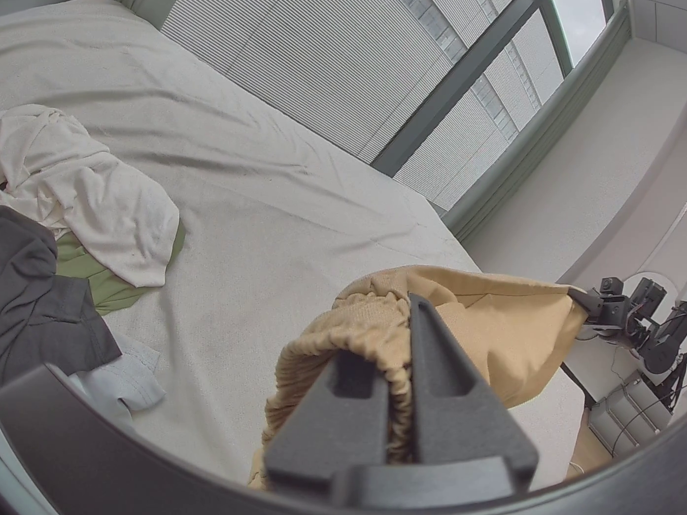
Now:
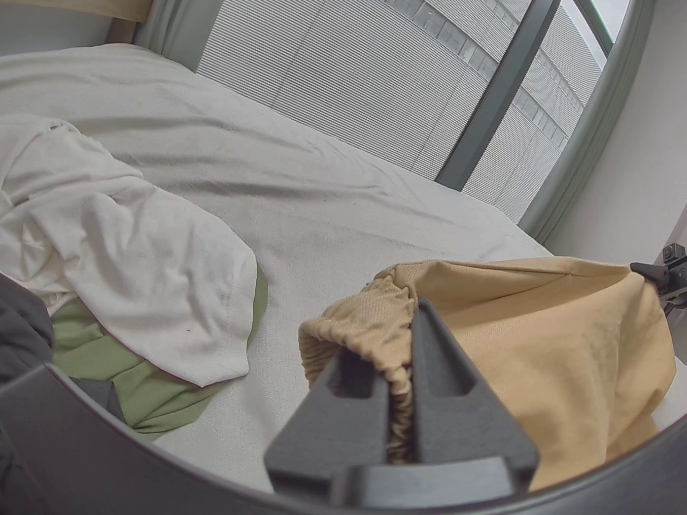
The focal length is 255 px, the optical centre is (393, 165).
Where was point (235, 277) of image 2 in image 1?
[164, 226]
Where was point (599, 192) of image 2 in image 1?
[527, 201]
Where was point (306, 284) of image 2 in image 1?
[212, 237]
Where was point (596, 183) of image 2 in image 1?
[526, 192]
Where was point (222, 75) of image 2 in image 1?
[186, 30]
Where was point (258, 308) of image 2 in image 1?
[176, 248]
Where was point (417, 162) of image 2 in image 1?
[357, 143]
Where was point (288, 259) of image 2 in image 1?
[203, 218]
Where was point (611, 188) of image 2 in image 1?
[538, 200]
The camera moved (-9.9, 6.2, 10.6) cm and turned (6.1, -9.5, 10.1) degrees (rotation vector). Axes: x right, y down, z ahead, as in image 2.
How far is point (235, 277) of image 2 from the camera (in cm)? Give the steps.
Match in image 1: (164, 226)
Lens distortion: too large to triangulate
Depth by eye: about 17.6 cm
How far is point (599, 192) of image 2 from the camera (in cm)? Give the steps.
Match in image 1: (527, 201)
Lens distortion: too large to triangulate
Depth by eye: about 160.3 cm
